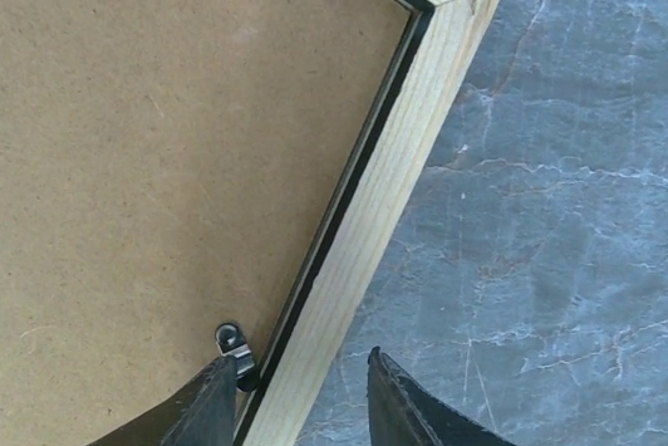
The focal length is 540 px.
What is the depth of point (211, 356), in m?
0.151
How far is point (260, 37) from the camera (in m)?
0.129
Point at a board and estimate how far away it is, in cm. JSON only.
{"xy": [63, 162], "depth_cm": 12.5}
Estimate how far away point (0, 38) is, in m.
0.114
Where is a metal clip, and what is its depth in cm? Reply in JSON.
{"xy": [232, 344], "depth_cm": 15.1}
